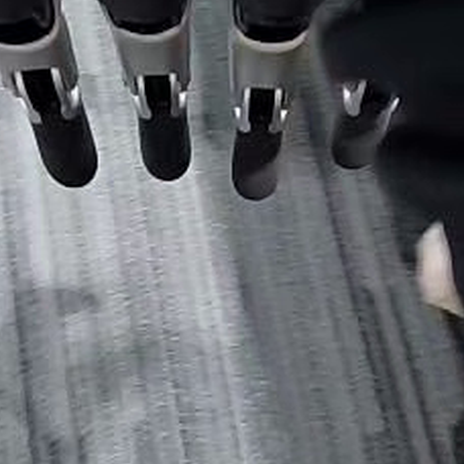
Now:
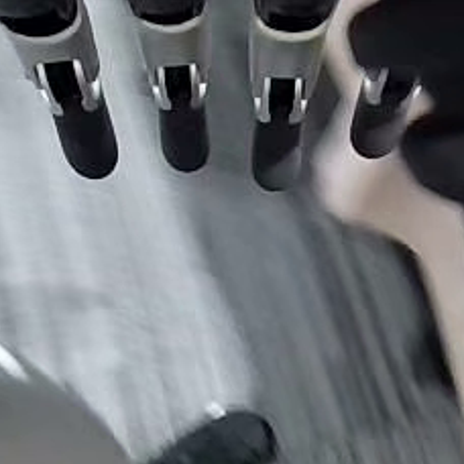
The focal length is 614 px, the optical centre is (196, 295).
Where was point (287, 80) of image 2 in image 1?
on the gripper
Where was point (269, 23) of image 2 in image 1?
on the gripper
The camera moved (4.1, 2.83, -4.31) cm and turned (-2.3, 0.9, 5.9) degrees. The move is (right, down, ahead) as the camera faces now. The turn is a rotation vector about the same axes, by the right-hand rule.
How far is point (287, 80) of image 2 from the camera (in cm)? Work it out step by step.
Same point in image 1: it moves with the camera, so can't triangulate
Depth by eye ≈ 16.2 cm
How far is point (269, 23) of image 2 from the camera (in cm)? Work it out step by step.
Same point in image 1: it moves with the camera, so can't triangulate
Depth by eye ≈ 14.5 cm
